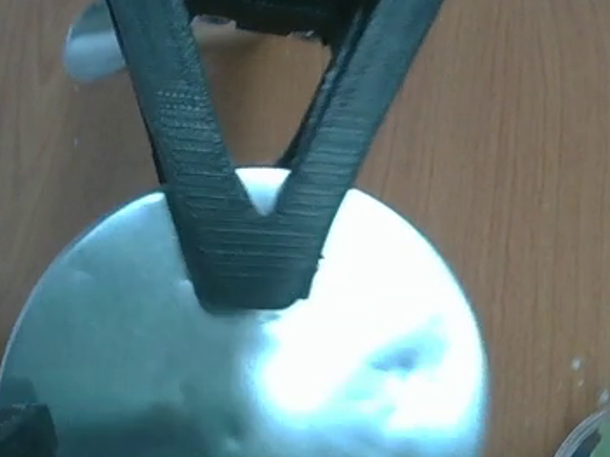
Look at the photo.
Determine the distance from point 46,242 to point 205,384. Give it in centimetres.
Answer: 29.0 cm
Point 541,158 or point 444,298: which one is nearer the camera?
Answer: Point 444,298
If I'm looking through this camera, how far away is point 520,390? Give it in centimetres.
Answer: 26.8 cm
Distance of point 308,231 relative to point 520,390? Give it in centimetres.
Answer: 18.9 cm
